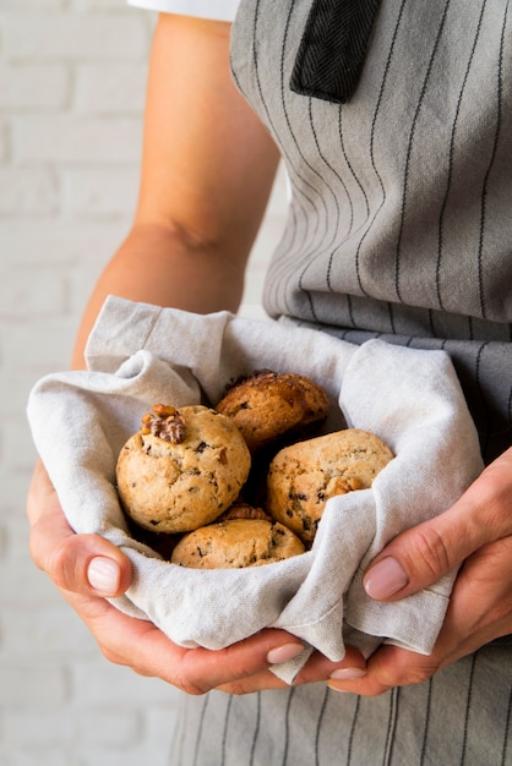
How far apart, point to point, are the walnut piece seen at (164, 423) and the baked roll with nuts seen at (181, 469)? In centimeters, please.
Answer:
2.6 cm
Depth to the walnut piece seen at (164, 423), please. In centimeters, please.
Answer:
67.7 cm
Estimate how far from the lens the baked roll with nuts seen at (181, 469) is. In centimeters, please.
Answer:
67.4 cm
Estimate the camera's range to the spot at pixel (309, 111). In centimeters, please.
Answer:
72.9 cm
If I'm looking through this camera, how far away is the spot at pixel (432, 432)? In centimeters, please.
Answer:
67.0 cm
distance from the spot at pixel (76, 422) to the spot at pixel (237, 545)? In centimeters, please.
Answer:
13.0 cm
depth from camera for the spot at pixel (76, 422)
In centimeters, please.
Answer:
71.8 cm
